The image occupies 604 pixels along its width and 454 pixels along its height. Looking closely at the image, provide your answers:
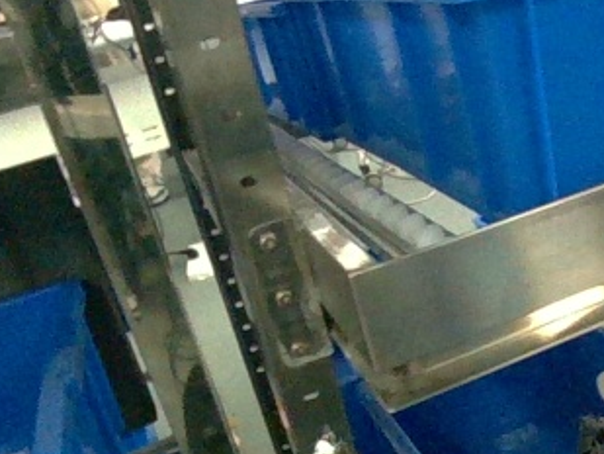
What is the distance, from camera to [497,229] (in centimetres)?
49.4

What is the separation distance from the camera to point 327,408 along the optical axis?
2.167ft

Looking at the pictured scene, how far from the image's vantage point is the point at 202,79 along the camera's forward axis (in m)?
0.529

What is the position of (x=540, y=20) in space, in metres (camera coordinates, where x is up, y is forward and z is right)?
(0.129, 0.484, 0.148)

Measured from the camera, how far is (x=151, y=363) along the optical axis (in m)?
0.551

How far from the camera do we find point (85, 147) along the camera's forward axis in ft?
1.639

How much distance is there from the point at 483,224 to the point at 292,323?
0.167 m

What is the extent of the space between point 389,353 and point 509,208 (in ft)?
0.414

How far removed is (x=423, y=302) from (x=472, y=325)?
43 mm

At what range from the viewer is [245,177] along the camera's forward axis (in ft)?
1.844

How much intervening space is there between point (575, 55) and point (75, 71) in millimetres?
309

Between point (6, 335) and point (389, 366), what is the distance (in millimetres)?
408

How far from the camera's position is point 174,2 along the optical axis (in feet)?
1.669

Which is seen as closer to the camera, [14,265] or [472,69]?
[472,69]

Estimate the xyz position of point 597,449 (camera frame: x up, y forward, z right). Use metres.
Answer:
(-0.024, 0.082, 0.032)

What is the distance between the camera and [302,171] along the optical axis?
0.825 metres

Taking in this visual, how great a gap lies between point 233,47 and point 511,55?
17.9 cm

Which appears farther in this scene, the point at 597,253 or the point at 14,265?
the point at 14,265

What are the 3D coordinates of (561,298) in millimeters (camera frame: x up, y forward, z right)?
(-49, 525, 178)

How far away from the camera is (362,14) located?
653 mm
